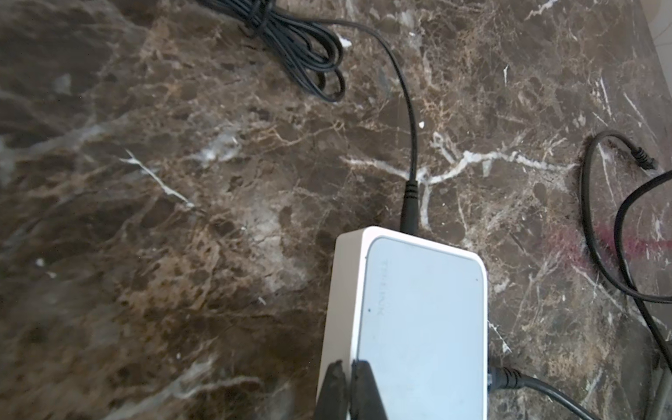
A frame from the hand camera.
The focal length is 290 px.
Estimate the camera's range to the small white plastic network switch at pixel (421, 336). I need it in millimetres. I'd say 110 mm.
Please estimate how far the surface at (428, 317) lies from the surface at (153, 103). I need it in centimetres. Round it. It's about 12 cm.
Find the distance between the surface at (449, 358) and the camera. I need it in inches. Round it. Estimated at 4 in.
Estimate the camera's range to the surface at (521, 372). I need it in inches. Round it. Roughly 7 in from the viewpoint.
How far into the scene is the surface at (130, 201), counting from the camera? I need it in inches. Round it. 4 in, roughly.
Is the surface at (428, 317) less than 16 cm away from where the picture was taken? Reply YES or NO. YES
